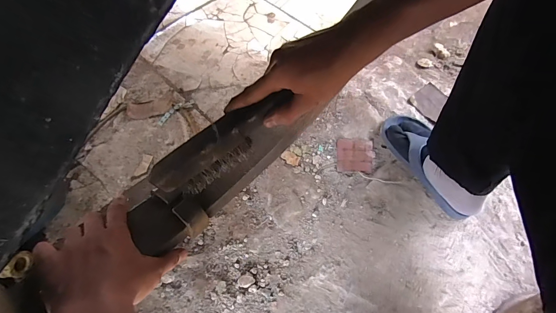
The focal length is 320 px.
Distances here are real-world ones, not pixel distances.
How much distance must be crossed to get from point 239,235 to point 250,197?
0.084m

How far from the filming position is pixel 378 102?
75.8cm

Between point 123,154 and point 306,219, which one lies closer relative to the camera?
point 306,219

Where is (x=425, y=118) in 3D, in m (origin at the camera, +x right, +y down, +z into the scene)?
(0.344, -0.089, 0.735)

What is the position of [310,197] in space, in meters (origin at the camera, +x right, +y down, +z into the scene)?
(0.067, 0.084, 0.655)

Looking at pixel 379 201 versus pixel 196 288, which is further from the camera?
pixel 379 201

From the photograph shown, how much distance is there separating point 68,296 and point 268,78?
25.3cm

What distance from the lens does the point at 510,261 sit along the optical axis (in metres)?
0.591

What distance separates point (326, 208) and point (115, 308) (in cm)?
46.4

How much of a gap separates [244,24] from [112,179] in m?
0.568

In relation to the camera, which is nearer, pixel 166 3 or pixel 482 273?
pixel 166 3

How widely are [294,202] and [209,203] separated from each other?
0.284 m

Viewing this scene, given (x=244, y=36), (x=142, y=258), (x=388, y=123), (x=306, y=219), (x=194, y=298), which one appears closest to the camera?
(x=142, y=258)

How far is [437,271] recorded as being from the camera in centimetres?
58.3

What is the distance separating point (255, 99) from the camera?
34.8 cm

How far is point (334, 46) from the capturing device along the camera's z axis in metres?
0.308

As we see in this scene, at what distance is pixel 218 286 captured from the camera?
0.582 metres

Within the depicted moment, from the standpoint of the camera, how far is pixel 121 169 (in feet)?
2.360

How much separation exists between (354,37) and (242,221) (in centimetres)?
44.2

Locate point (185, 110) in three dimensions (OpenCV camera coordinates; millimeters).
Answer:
(-227, -114, 799)

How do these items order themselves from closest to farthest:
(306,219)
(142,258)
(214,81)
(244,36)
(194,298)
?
1. (142,258)
2. (194,298)
3. (306,219)
4. (214,81)
5. (244,36)

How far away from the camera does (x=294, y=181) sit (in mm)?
677

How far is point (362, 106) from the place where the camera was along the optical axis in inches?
29.51
